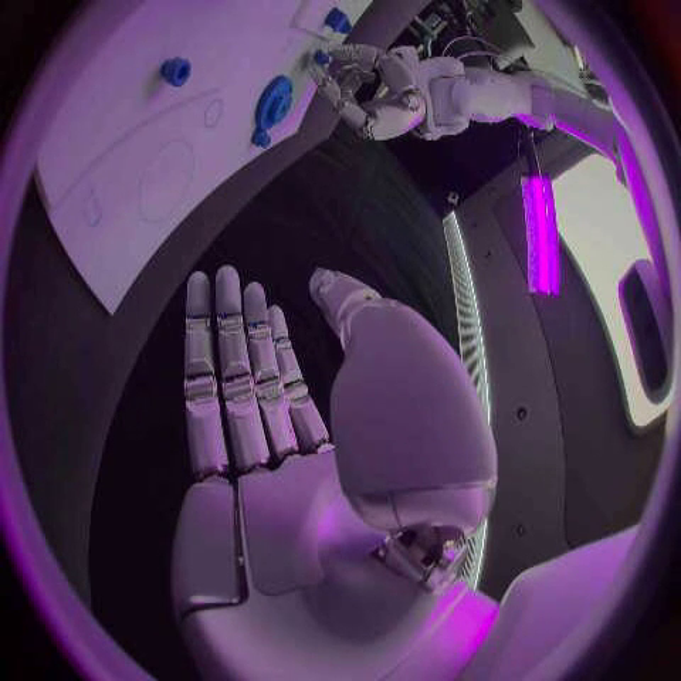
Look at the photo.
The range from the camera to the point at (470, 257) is 2.0 meters.
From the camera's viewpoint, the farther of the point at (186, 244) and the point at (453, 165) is the point at (453, 165).
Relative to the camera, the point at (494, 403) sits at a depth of 1.3 meters.
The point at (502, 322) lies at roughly 1.4 meters from the camera.
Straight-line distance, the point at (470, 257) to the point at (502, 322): 0.9 meters.
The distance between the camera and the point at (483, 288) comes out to 1.7 meters.
